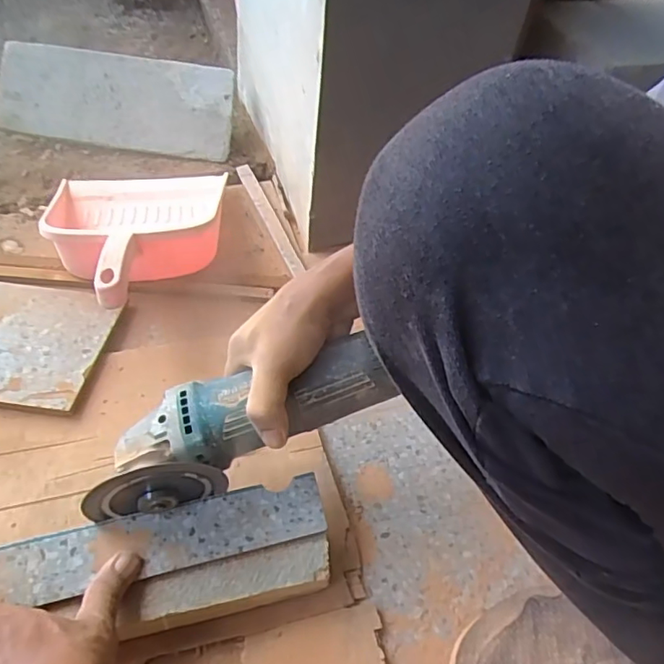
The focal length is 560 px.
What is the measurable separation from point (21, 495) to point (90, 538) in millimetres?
120

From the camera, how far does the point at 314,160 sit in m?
0.641

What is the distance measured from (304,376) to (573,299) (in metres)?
0.265

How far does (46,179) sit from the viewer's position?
0.777 meters

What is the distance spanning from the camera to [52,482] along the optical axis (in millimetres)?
505

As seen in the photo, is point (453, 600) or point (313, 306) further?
point (453, 600)

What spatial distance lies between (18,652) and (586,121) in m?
0.387

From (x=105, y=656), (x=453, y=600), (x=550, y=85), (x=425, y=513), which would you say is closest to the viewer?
(x=550, y=85)

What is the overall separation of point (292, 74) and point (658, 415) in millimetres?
575

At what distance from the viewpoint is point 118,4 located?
109.3cm

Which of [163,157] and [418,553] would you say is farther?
[163,157]

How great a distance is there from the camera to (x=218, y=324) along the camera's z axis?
0.640m

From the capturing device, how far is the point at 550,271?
17.5 cm

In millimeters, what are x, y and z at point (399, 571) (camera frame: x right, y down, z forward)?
(58, 206, 482)

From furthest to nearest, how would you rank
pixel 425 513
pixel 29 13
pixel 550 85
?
pixel 29 13
pixel 425 513
pixel 550 85

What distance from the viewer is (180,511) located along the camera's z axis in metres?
0.440

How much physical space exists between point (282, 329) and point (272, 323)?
0.010 meters

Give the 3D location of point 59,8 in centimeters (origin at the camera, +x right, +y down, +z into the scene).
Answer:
(-50.6, -60.1, 104.0)

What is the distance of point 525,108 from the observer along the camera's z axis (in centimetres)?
17.7

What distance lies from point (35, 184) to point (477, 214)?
76.6 cm

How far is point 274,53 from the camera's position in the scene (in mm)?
724

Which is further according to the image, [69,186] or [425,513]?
[69,186]

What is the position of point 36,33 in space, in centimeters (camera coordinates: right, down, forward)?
(-56.0, -56.5, 106.1)
